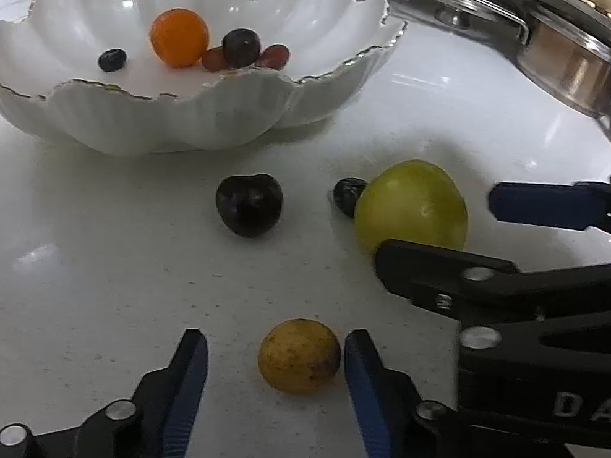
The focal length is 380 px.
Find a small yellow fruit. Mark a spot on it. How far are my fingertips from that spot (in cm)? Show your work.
Where the fingertips would meet: at (274, 341), depth ≈ 13.1 cm
Small yellow fruit: at (298, 353), depth ≈ 11.4 cm
Forward = object depth - fingertip depth = 11.4 - 13.1 = -1.7 cm
Right of the fingertips ≈ 0.7 cm
Down from the fingertips ≈ -0.1 cm
Distance = √(forward² + right² + down²) = √((-1.7)² + 0.7² + (-0.1)²) = 1.8 cm
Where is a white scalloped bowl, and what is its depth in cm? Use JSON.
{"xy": [40, 74], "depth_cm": 21.7}
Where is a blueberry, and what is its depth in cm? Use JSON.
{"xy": [112, 60], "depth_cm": 24.4}
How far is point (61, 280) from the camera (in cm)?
14.7
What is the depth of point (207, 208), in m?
0.179
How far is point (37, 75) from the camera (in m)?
0.214
